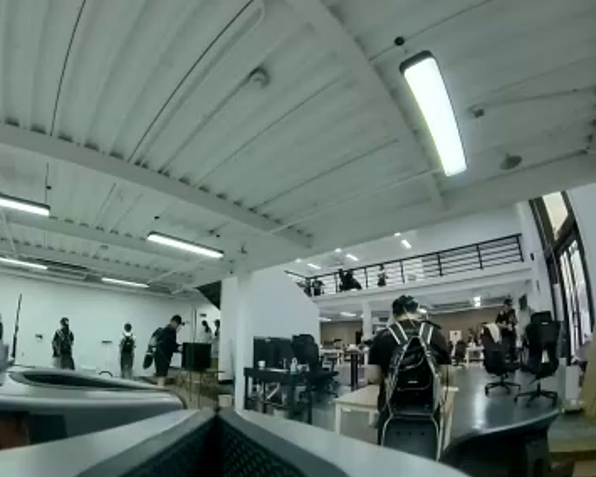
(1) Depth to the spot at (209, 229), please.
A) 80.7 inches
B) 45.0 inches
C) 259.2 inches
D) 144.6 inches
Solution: D
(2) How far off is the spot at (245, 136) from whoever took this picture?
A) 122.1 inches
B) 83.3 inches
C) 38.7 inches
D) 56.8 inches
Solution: B
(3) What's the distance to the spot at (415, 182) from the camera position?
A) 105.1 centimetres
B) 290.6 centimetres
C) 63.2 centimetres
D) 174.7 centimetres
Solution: B
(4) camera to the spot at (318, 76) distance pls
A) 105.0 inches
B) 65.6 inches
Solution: B
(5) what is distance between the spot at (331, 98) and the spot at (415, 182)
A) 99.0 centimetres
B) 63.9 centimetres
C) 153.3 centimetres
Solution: C
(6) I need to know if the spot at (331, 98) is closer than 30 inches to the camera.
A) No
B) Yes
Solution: A
